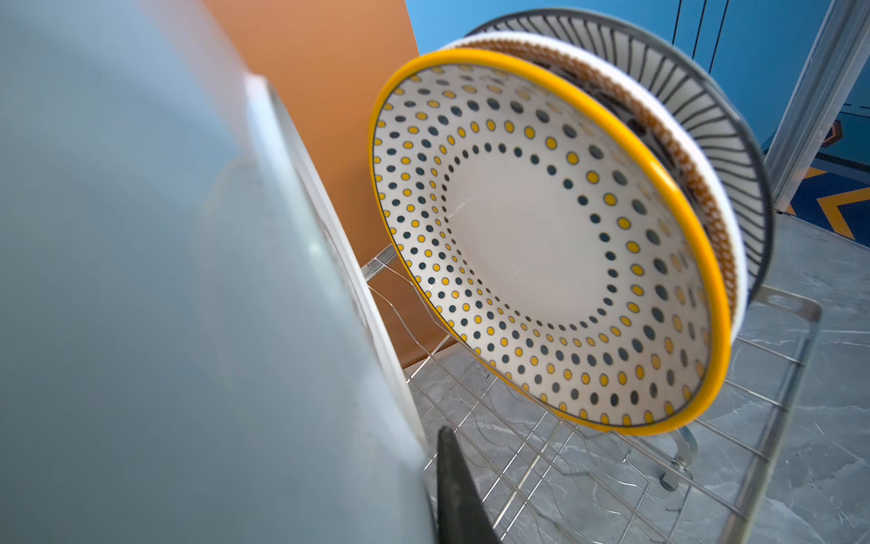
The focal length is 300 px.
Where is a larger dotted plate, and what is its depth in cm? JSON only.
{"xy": [554, 248], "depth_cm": 15.7}
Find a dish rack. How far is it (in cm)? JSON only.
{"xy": [569, 482], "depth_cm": 39.1}
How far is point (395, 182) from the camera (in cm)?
20.9
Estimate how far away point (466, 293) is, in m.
0.224
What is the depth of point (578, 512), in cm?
37.0
